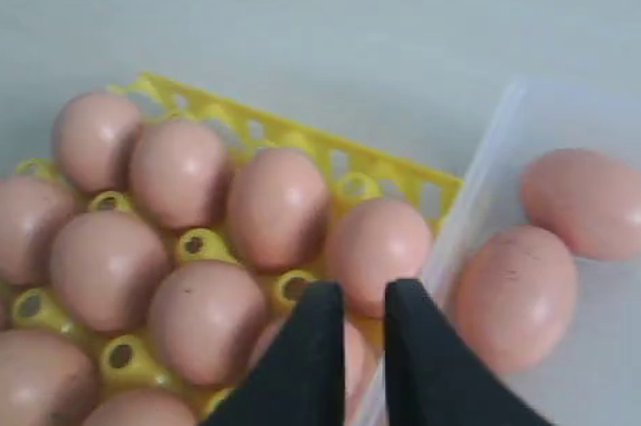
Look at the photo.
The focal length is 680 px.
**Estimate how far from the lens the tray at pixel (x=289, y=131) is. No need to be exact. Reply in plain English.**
Roughly 12 in.

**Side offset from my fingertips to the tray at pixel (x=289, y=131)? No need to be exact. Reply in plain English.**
1 in to the left, more or less.

